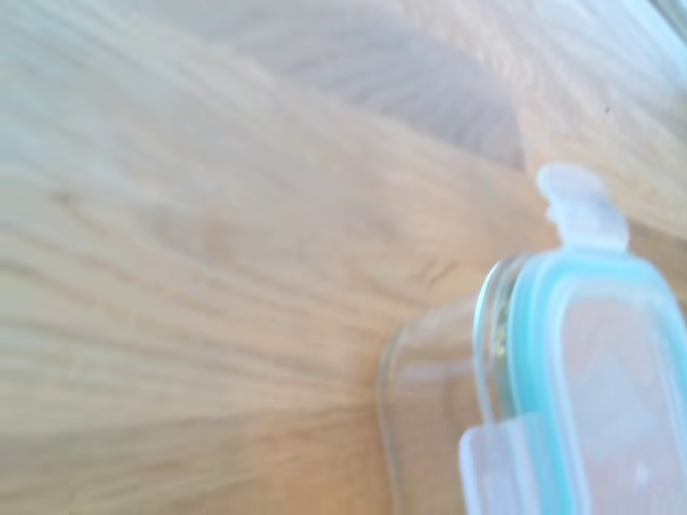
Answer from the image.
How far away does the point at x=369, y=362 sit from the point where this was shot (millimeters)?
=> 198 mm
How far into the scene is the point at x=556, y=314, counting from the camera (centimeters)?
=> 16.1 cm
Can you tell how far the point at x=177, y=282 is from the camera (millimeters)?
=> 153 mm
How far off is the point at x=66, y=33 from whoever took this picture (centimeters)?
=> 14.8 cm
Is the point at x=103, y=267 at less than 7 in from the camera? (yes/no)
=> Yes
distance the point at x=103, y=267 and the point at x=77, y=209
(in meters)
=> 0.013 m
